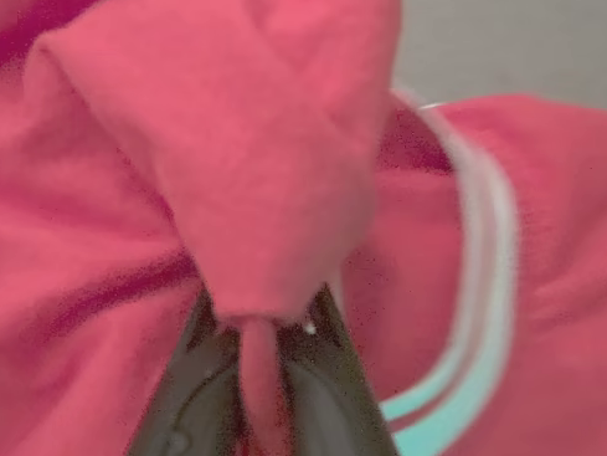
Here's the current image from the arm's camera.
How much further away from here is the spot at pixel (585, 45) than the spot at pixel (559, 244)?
by 89 mm
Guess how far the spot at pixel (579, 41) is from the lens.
The camera is 250 mm from the spot at pixel (579, 41).
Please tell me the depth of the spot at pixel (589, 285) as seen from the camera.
That's 159 mm.
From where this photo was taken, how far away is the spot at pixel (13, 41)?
That's 116 mm.
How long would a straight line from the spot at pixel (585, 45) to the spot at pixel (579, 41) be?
The distance is about 3 mm.
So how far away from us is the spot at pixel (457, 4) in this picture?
Roughly 260 mm.
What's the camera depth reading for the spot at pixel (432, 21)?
I'd say 251 mm.
